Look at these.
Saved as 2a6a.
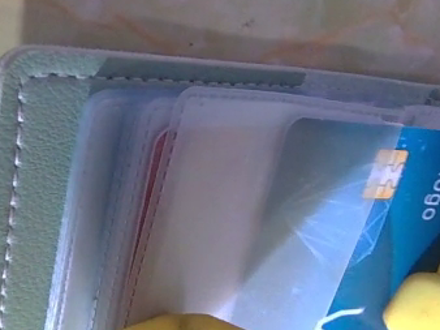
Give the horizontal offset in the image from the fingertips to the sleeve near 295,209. Right 0.021m
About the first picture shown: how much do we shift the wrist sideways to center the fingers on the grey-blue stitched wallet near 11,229 Left 0.024m
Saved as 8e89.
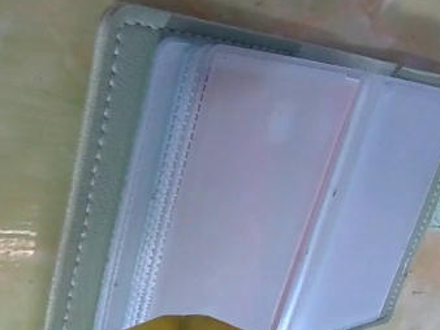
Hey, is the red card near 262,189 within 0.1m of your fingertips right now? Yes
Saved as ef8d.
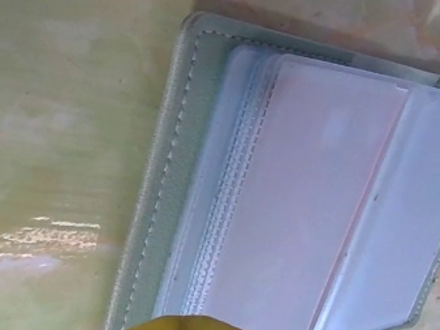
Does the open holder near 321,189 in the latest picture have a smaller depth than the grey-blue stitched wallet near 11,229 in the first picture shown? No
